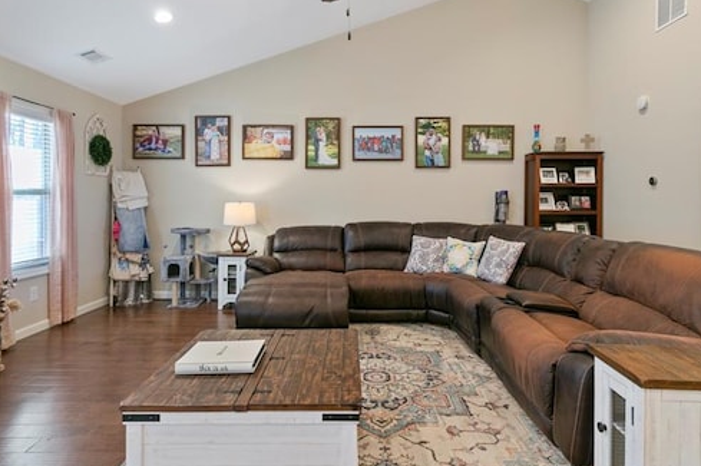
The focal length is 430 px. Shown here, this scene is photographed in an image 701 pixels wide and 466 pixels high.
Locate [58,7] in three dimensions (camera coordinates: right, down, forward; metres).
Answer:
(-2.24, -1.73, 3.30)

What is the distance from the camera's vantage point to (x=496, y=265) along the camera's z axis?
4.23m

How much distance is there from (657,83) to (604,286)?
7.33ft

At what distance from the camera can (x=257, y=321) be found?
361 centimetres

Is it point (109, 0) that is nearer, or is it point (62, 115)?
point (109, 0)

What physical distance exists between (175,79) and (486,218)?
4.14m

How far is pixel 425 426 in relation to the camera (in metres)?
2.41

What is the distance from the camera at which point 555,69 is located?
5.15m

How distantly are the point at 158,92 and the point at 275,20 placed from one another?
77.4 inches

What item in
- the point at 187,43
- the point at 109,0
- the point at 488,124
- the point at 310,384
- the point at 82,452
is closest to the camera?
the point at 310,384

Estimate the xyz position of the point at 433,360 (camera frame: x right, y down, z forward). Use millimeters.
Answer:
(641, 969, 3353)

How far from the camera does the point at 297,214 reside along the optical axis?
5.47 metres

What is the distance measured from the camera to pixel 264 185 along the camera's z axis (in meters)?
5.46

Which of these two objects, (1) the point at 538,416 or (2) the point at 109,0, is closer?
(1) the point at 538,416

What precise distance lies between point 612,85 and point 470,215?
2130mm

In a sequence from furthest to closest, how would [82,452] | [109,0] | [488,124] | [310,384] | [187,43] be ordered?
[488,124] > [187,43] > [109,0] > [82,452] > [310,384]

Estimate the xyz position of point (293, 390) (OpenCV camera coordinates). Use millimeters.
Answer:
(-235, 650, 1848)

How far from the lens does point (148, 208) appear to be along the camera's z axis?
554 centimetres

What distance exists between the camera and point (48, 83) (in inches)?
169

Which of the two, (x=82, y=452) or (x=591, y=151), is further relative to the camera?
(x=591, y=151)

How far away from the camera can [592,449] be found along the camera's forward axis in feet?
6.39

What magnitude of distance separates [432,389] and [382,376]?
14.6 inches

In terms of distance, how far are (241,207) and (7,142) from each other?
2169 millimetres
